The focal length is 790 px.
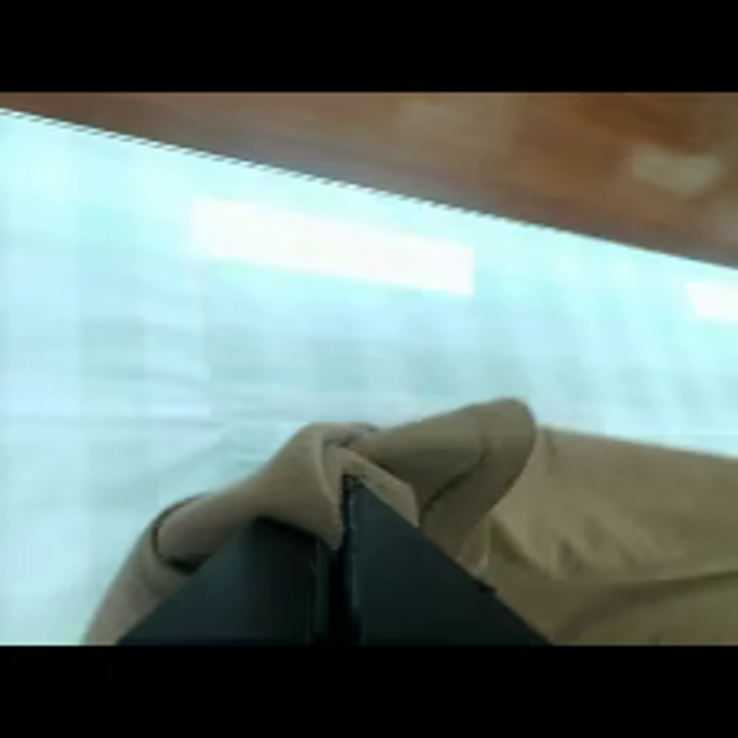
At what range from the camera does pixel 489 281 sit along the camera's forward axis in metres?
0.654

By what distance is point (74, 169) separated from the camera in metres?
0.496

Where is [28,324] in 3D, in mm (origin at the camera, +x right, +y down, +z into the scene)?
(-176, -32, 440)

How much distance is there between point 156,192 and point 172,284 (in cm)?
6.9

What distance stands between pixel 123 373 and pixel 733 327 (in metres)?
0.642

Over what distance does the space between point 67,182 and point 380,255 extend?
0.230 m

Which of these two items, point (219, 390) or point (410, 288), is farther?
point (410, 288)

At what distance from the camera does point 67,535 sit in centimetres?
40.4

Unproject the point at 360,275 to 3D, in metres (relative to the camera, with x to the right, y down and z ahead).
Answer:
(0.012, -0.079, 0.583)

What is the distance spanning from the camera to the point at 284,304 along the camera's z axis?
538mm

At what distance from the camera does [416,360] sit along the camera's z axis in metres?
0.578

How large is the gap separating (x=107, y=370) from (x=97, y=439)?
4.3 cm

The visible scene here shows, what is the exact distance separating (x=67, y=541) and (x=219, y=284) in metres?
0.193

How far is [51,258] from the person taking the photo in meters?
0.463

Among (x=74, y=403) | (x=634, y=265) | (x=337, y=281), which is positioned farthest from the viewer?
(x=634, y=265)

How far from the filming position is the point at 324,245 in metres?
0.576

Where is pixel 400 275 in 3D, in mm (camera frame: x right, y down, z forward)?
(43, -81, 604)

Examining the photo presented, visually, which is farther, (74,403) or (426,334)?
(426,334)

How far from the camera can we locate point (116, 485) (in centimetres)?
42.8

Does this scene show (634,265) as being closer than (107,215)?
No

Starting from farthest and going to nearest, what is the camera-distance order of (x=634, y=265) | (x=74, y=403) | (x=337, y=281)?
(x=634, y=265) → (x=337, y=281) → (x=74, y=403)

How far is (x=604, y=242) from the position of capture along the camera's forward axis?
76.0 cm
